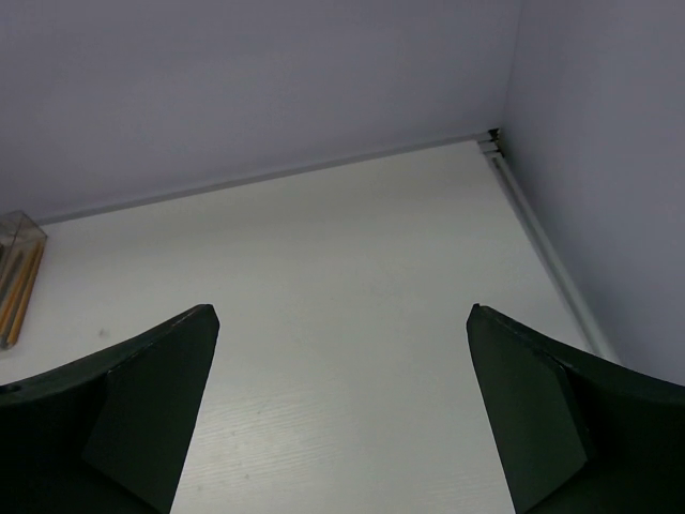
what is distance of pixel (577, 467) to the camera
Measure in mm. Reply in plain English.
That's 78 mm.
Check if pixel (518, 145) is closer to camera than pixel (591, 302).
Nope
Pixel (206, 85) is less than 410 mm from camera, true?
Nope
